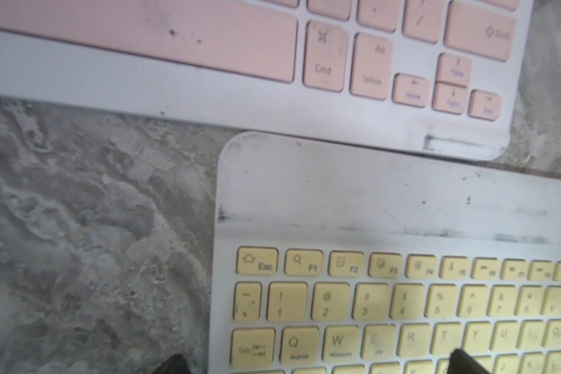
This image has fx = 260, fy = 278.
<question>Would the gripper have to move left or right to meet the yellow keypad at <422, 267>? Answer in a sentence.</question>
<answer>Aligning the TCP with the yellow keypad at <422, 267> requires a shift to the right.</answer>
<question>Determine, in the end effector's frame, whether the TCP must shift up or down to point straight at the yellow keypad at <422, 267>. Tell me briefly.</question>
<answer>The gripper should go up.</answer>
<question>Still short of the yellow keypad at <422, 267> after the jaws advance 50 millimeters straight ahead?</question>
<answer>no</answer>
